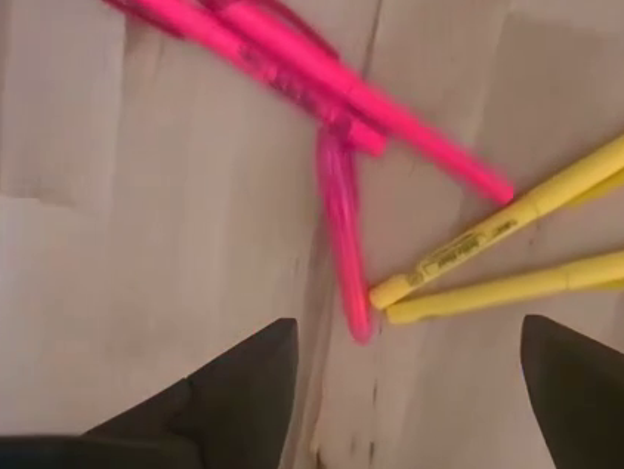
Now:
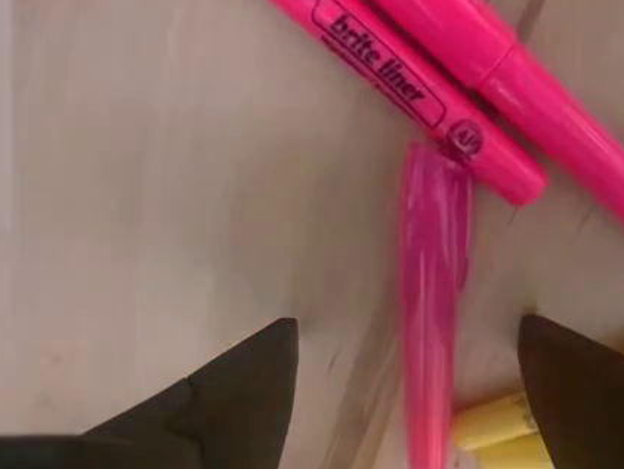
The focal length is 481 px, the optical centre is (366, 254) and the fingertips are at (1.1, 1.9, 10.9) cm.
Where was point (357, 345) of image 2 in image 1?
[308, 253]
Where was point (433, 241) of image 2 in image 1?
[338, 191]
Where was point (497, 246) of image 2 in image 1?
[373, 186]
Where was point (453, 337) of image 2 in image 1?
[359, 246]
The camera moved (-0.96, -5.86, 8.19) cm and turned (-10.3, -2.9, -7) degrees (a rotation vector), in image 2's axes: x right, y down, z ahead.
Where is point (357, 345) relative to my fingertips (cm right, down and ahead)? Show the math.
Match in image 1: (308, 253)
Lens distortion: small
Without the rotation = (308, 253) rotated by (10.3, 2.9, 7) degrees = (338, 160)
Parallax in y = 160 - 345 = -185 px
Pixels from centre = 160 - 254 = -94 px
Depth = (focal length × move down - pixels from centre × move ahead) / parallax = (481 × (-5.86) - (-94) × 8.19) / (-185) = (-2818.66 - (-769.86)) / (-185) = -2048.8 / (-185) = 11.1 cm
Right of the camera = (x - centre x) × depth / focal length = (357 - 366) × 11.1 / 481 = -0.2 cm
Down from the camera = (y - centre y) × depth / focal length = (345 - 254) × 11.1 / 481 = 2.1 cm
Offset = (right, down, depth) - fingertips = (-0.2, 2.1, 11.1) - (1.1, 1.9, 10.9) = (-1.3, 0.2, 0.2) cm
If I closed now, would that point be between the fingertips? yes
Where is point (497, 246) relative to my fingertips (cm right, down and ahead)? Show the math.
Match in image 1: (373, 186)
Lens distortion: small
Without the rotation = (373, 186) rotated by (10.3, 2.9, 7) degrees = (412, 97)
Parallax in y = 97 - 246 = -149 px
Pixels from centre = 97 - 254 = -157 px
Depth = (focal length × move down - pixels from centre × move ahead) / parallax = (481 × (-5.86) - (-157) × 8.19) / (-149) = (-2818.66 - (-1285.83)) / (-149) = -1532.83 / (-149) = 10.3 cm
Right of the camera = (x - centre x) × depth / focal length = (497 - 366) × 10.3 / 481 = 2.8 cm
Down from the camera = (y - centre y) × depth / focal length = (246 - 254) × 10.3 / 481 = -0.2 cm
Offset = (right, down, depth) - fingertips = (2.8, -0.2, 10.3) - (1.1, 1.9, 10.9) = (1.7, -2.1, -0.6) cm
If I closed now, would that point be between the fingertips? no
